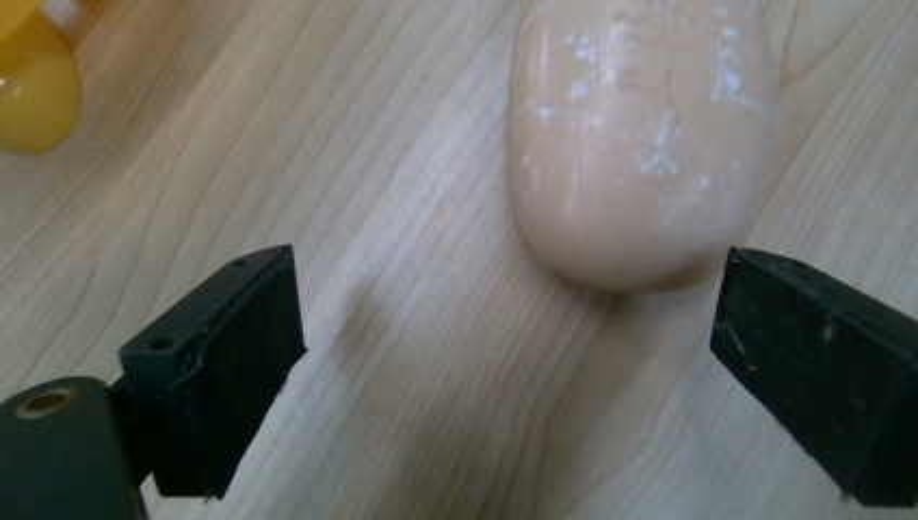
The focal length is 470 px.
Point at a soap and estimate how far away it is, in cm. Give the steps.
Location: (641, 76)
Endpoints: (507, 146), (767, 146)
Size in the image = 767 - 507 = 260 px
Physical size ≈ 5.4 cm
Depth = focal length · physical size / size in the image = 470 · 5.4 / 260 = 9.8 cm
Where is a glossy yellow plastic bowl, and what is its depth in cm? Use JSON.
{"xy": [40, 81], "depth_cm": 11.9}
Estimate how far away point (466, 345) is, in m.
0.113
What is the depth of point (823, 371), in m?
0.068
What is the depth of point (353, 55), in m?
0.129
